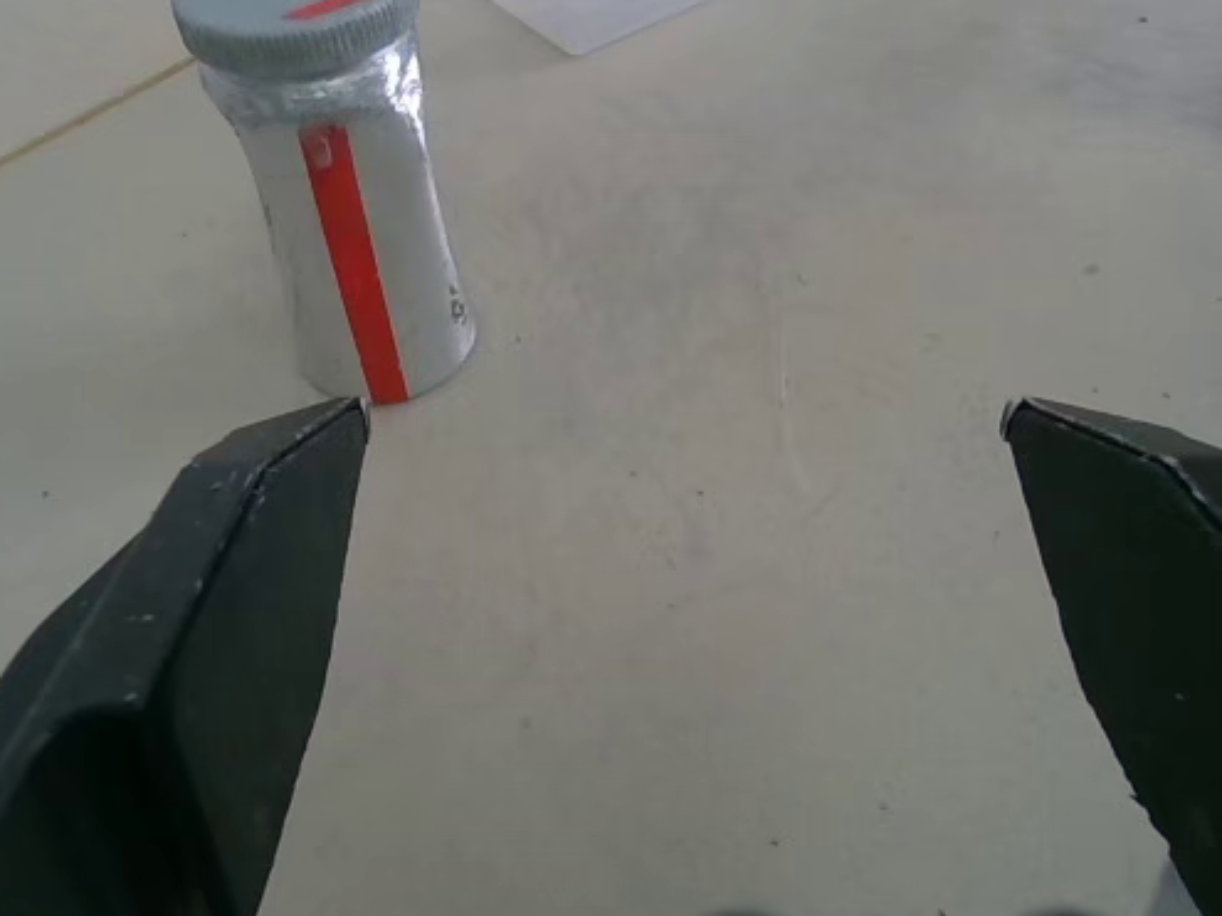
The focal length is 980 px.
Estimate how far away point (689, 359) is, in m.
0.260
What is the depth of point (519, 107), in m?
0.338
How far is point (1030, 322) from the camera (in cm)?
26.8
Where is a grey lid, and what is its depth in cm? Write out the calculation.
Location: (292, 3)
Opposite edges: (171, 2), (418, 2)
Span in pixels = 418 − 171 = 247 px
Actual span ≈ 4.9 cm
Depth = focal length × actual span ÷ span in pixels = 980 × 4.9 ÷ 247 = 19.4 cm
